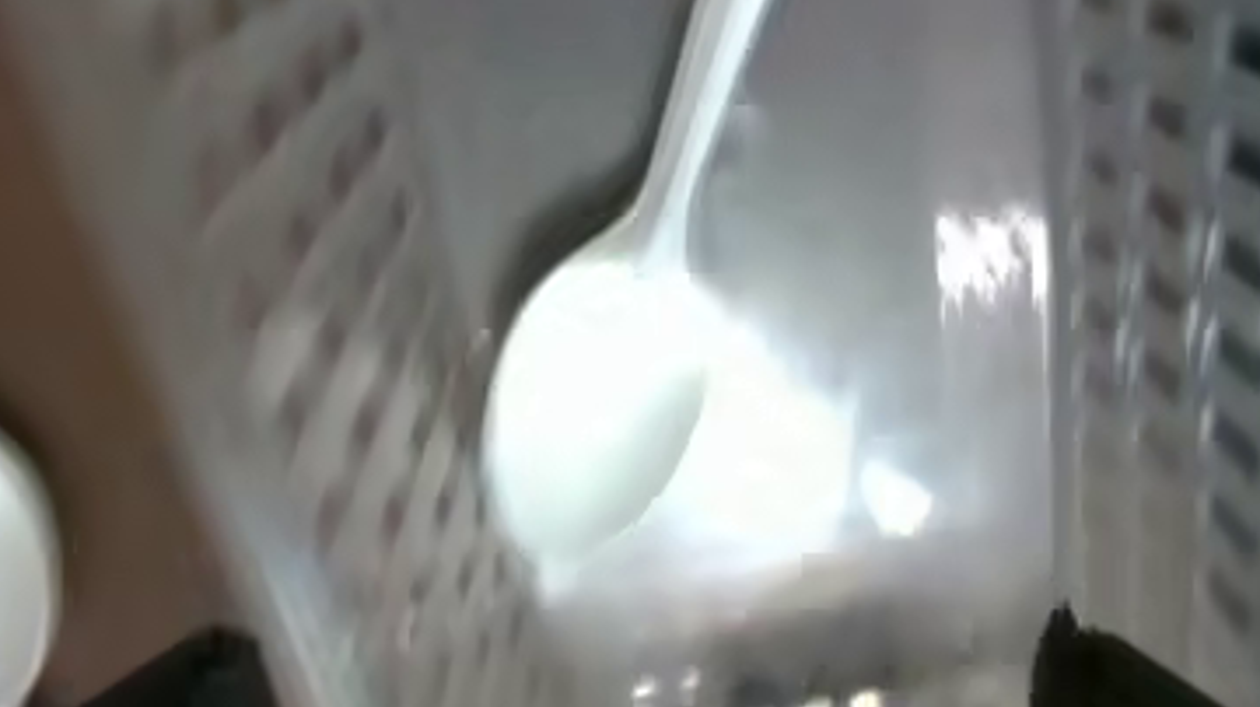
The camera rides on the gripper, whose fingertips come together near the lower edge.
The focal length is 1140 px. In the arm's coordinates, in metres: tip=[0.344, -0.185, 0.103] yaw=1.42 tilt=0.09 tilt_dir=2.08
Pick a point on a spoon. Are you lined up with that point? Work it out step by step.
Spoon: pixel (614, 334)
Spot straight below the gripper: (593, 258)
Offset right in the image ≈ 0.003 m
Offset up in the image ≈ -0.013 m
Image right, in the arm's axes = (cos(yaw), sin(yaw)) = (cos(1.42), sin(1.42)) = (0.150, 0.989)
Image up, in the arm's axes = (-sin(yaw), cos(yaw)) = (-0.989, 0.150)
Move = offset right × image right + offset up × image up = 0.003 × (0.150, 0.989) + (-0.013) × (-0.989, 0.150) = (0.013, 0.001) m
New position = tip + move = (0.344, -0.185) + (0.013, 0.001) = (0.357, -0.184) m
Distance to move = √(0.013² + 0.001²) = 0.013 m
Lined up (within 0.02 m)? 0.013 < 0.02, so yes
